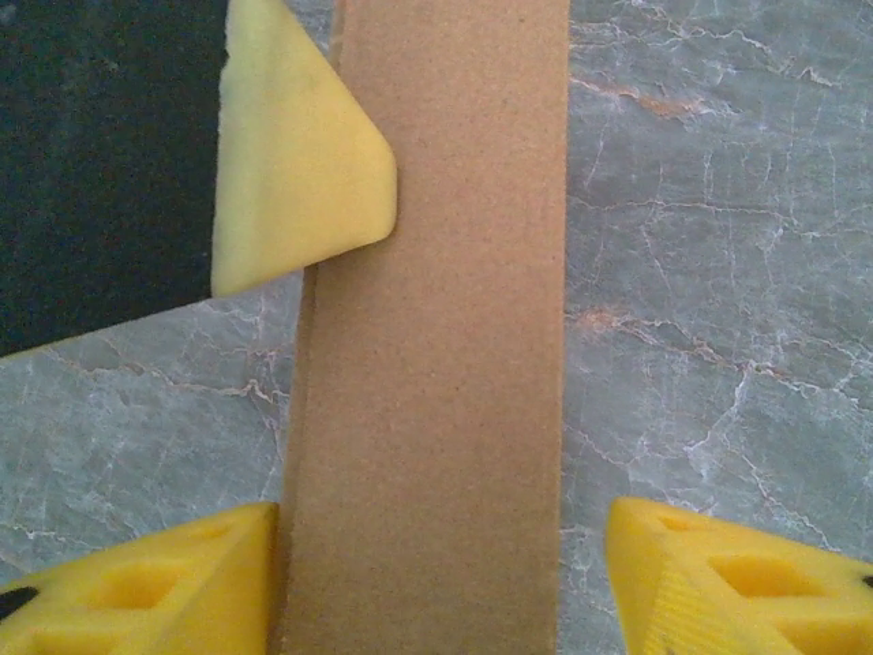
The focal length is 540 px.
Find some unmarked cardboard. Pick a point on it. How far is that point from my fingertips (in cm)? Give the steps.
Where the fingertips would meet: pixel (444, 523), depth ≈ 9.3 cm
Unmarked cardboard: pixel (423, 481), depth ≈ 8.2 cm
Forward = object depth − fingertip depth = 8.2 − 9.3 = -1.1 cm
Right of the fingertips ≈ -0.3 cm
Down from the fingertips ≈ -1.1 cm
Total distance = √(forward² + right² + down²) = √((-1.1)² + (-0.3)² + (-1.1)²) = 1.6 cm
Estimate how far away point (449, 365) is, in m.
0.087
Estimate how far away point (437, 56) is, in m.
0.097
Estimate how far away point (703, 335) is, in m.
0.215
